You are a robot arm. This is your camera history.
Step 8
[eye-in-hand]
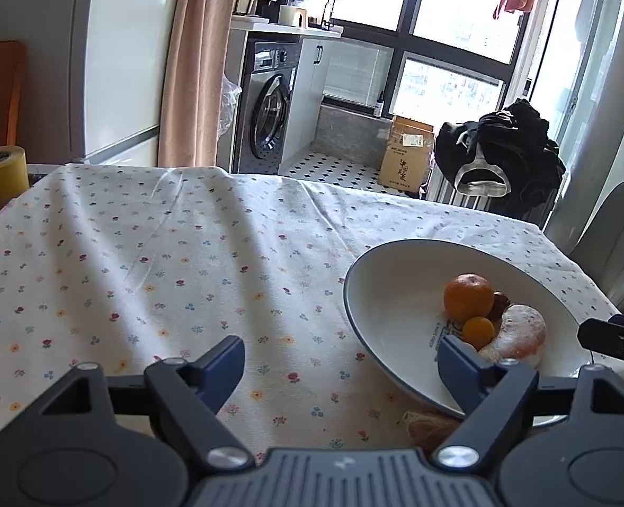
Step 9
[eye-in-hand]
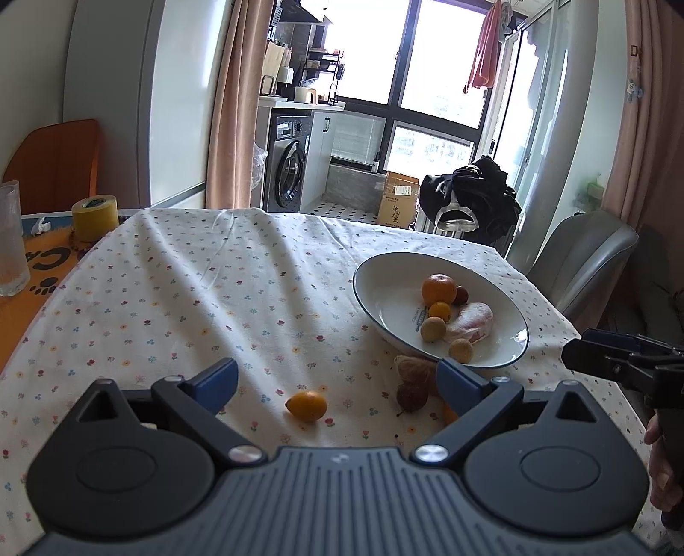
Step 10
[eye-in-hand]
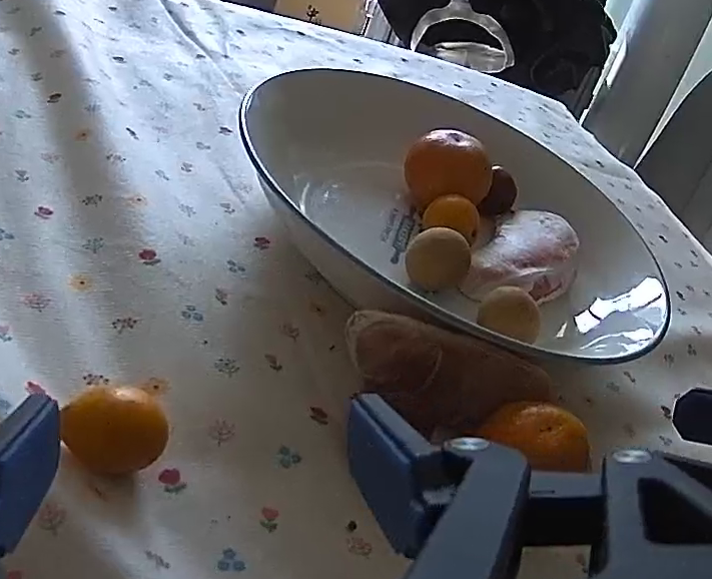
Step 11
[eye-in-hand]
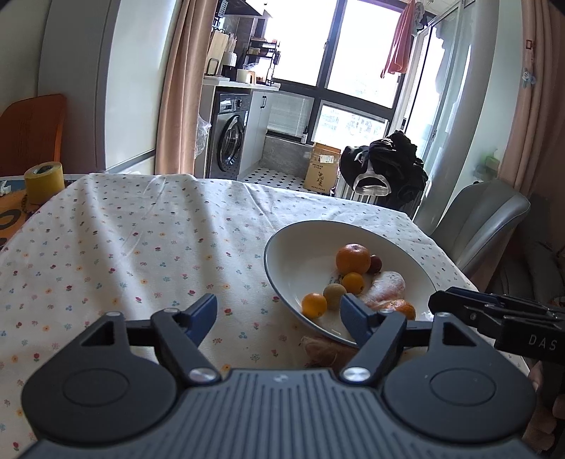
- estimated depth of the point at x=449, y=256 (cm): 108.4
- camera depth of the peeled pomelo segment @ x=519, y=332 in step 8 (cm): 28.0
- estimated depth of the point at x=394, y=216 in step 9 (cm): 254.7
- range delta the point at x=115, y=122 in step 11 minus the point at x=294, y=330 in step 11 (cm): 51.7
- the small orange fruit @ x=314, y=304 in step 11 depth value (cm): 24.2
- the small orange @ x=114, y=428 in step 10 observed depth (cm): 18.1
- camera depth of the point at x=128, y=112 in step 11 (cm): 80.3
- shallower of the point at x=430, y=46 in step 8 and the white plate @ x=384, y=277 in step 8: white plate @ x=384, y=277 in step 8
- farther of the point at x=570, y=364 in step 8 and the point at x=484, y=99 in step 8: point at x=484, y=99 in step 8
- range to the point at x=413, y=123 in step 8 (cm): 245.4
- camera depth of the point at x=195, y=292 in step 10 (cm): 25.3
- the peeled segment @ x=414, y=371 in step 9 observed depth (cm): 25.5
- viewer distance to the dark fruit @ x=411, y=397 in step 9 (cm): 24.2
